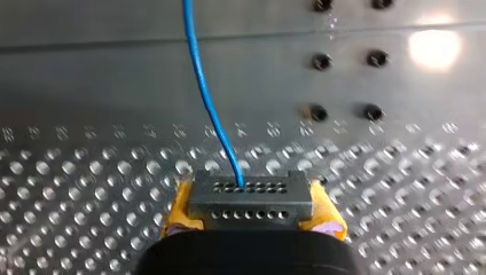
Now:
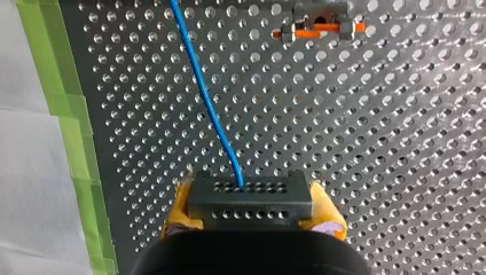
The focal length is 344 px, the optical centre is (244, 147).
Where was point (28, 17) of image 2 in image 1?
out of view
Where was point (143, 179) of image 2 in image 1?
out of view
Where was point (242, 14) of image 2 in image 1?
out of view
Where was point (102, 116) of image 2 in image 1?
out of view
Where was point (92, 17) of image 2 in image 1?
out of view
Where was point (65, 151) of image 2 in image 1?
out of view
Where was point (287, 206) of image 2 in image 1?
moved
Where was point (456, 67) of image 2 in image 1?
out of view
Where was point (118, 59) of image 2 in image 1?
out of view
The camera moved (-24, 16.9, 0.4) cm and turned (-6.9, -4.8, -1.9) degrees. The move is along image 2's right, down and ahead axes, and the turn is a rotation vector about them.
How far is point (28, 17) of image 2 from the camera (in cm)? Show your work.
Match in image 1: out of view, so can't triangulate
Depth by eye ≈ 35.4 cm
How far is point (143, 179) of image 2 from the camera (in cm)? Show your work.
Match in image 1: out of view, so can't triangulate
Depth by eye ≈ 41.4 cm
